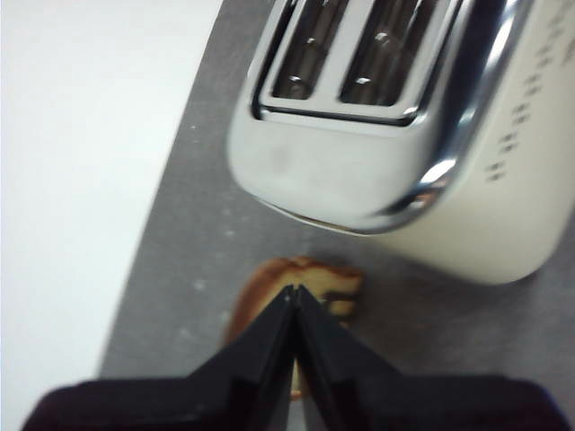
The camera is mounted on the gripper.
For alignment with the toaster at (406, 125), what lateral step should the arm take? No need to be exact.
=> Right: 4 centimeters.
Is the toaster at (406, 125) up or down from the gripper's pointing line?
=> Up.
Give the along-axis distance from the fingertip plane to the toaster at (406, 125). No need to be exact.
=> Approximately 5 centimeters.
